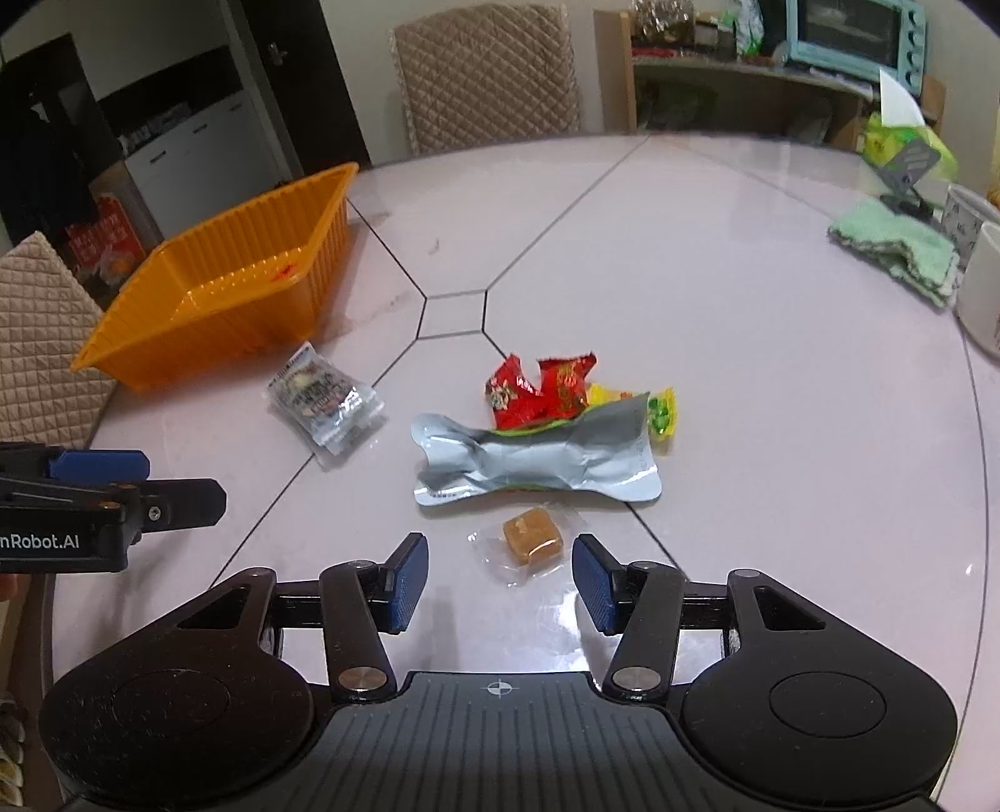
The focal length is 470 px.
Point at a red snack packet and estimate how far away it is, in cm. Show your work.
Location: (519, 404)
Edge pixels: (489, 401), (532, 384)
Size in the image = √((532 − 489)² + (401 − 384)²) = 46 px
True size ≈ 2.4 cm
Distance = focal length × true size ÷ size in the image = 470 × 2.4 ÷ 46 = 24.5 cm
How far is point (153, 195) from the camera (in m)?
1.572
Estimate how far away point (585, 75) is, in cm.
103.3
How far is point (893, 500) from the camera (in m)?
0.178
